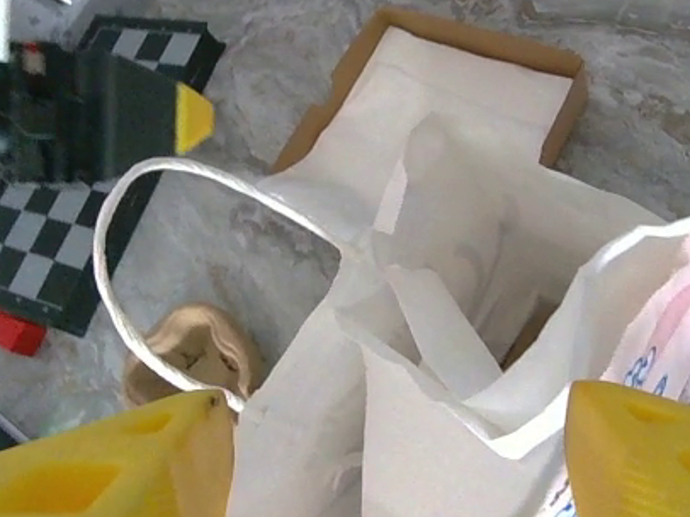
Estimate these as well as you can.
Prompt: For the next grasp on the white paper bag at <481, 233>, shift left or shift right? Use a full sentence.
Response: Relative to the end effector, the white paper bag at <481, 233> falls on the right.

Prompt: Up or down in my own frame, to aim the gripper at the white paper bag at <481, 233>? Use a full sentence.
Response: To aim directly at the white paper bag at <481, 233>, the end effector must shift, in its own frame, down.

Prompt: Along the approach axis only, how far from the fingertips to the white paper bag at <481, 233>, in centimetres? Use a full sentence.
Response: Depth-wise, along the approach, the white paper bag at <481, 233> lies in front of the fingers by 23.8 centimetres.

